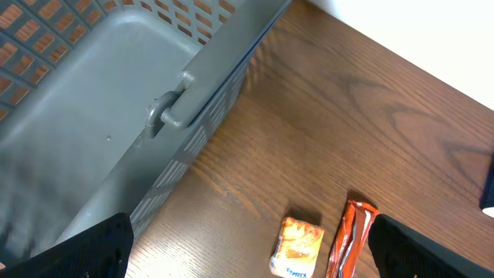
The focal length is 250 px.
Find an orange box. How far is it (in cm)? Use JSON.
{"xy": [292, 263], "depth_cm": 32.1}
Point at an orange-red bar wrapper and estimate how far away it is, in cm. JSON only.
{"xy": [360, 213], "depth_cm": 35.0}
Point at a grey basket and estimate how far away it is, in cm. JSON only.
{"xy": [119, 93], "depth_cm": 37.6}
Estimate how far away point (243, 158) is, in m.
0.375
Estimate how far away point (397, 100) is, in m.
0.410
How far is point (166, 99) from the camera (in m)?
0.156
